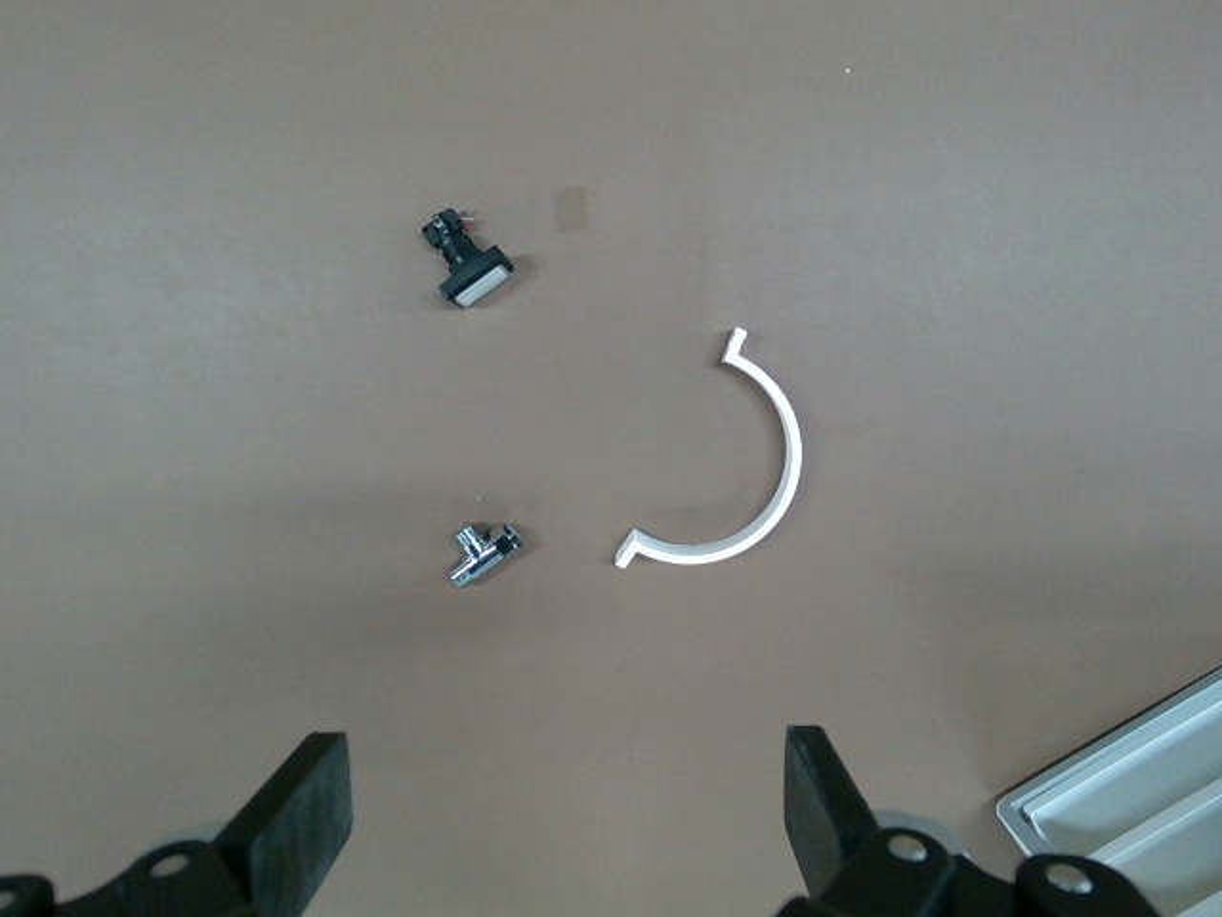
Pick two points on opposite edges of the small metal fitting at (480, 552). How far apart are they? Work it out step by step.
Actual size ≈ 3.7 cm
Endpoints: (464, 528), (492, 568)
Apparent size = √((492 - 464)² + (568 - 528)²) = 49 px
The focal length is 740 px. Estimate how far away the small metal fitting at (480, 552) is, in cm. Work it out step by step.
Depth = focal length × actual size / apparent size = 740 × 3.7 / 49 = 55.9 cm
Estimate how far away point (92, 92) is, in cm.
52.5
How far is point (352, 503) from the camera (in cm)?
56.4
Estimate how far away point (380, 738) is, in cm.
59.1
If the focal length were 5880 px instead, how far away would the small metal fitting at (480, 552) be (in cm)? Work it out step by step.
Depth = focal length × actual size / apparent size = 5880 × 3.7 / 49 = 444.0 cm
